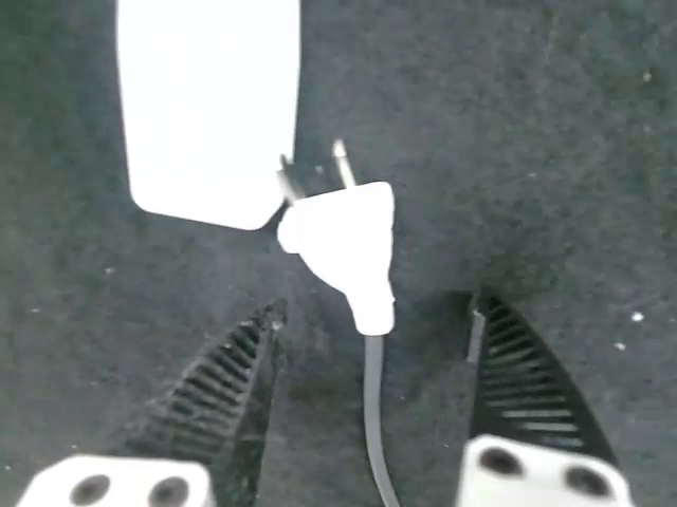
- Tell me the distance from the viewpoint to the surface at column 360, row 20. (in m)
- It's roughly 0.096 metres from the lens.
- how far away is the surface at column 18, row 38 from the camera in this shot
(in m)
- 0.109 metres.
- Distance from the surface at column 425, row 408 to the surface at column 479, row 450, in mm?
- Estimated: 66 millimetres.
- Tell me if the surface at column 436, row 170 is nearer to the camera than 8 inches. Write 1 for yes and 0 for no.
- 1
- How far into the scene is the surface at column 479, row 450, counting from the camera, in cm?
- About 7.7 centimetres from the camera.
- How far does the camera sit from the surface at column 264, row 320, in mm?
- Looks like 118 millimetres.
